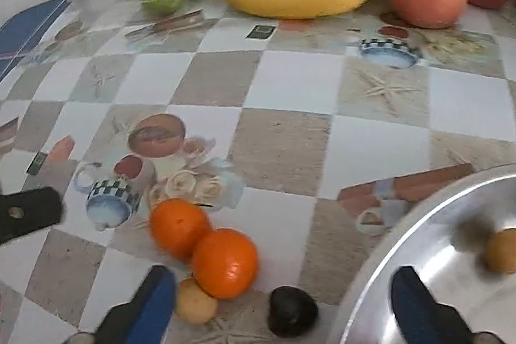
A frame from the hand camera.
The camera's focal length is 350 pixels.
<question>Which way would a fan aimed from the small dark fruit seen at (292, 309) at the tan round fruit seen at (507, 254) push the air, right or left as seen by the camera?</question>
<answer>right</answer>
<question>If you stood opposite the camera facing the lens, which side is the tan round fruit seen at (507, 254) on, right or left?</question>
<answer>left</answer>
